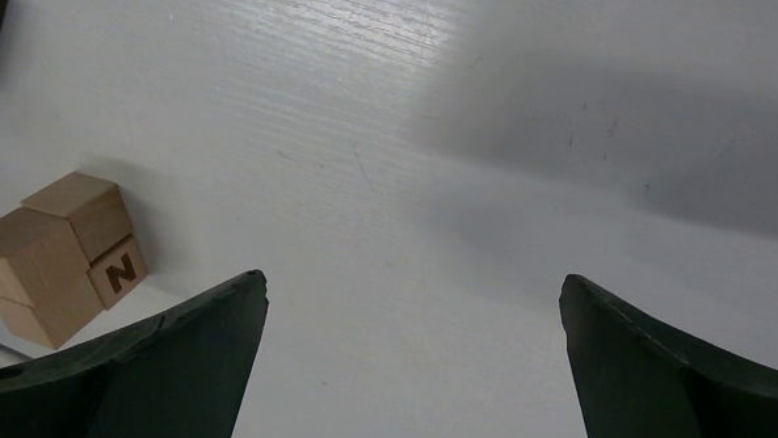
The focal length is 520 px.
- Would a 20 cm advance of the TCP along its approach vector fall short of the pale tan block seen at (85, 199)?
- Nope.
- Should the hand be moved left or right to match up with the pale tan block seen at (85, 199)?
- Left.
